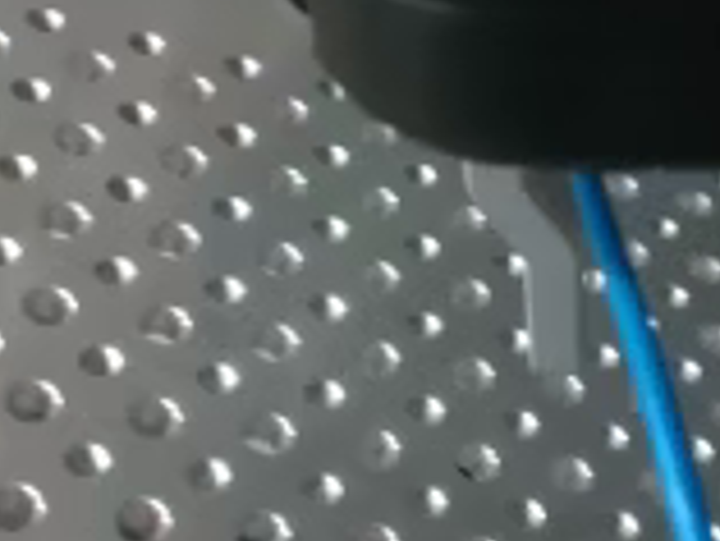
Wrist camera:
Prompt: Which one is less deep in the scene, the spot at pixel (38, 84) or the spot at pixel (116, 451)?
[A] the spot at pixel (38, 84)
[B] the spot at pixel (116, 451)
Response: B

Prompt: How much farther from the camera is the spot at pixel (71, 103) than the spot at pixel (222, 520)?
[A] 6.4 cm
[B] 4.4 cm
Response: B

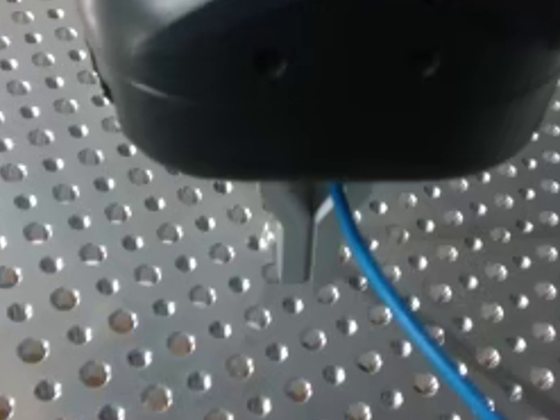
Prompt: How much farther from the camera is the spot at pixel (55, 76) than the spot at pixel (125, 318)?
[A] 3.7 cm
[B] 6.1 cm
[C] 9.9 cm
[D] 16.1 cm
Response: B

